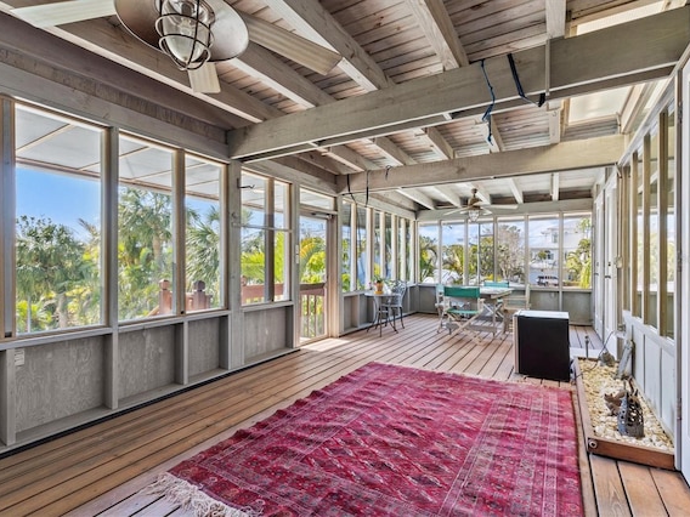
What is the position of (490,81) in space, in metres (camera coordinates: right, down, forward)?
(1.00, -1.22, 2.58)

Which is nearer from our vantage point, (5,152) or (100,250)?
(5,152)

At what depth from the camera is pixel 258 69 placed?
2.65 meters

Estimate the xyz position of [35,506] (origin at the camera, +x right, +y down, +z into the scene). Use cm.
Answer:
(-157, 126, 185)

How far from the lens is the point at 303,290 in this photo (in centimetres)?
560

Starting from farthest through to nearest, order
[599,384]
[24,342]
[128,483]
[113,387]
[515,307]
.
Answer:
1. [515,307]
2. [599,384]
3. [113,387]
4. [24,342]
5. [128,483]

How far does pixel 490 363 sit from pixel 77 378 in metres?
4.24

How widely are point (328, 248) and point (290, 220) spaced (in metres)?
1.22

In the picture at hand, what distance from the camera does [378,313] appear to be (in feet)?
22.5

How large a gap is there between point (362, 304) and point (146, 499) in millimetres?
5392

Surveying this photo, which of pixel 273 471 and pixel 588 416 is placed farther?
pixel 588 416

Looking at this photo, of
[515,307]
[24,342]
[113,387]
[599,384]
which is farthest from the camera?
[515,307]

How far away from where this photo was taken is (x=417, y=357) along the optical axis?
4.82m

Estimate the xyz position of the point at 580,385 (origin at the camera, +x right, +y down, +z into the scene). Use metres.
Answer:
(2.17, 1.17, 3.49)

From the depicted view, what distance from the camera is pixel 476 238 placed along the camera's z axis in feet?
28.8

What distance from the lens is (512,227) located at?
27.6 feet

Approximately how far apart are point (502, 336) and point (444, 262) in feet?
10.4

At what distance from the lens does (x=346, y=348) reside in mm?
5252

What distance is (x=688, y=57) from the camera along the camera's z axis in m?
2.03

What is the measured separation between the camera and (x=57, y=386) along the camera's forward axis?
8.79 feet

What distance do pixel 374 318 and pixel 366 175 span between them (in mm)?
2875

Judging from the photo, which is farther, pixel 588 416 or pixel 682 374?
pixel 588 416

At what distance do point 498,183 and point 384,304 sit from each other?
3196mm
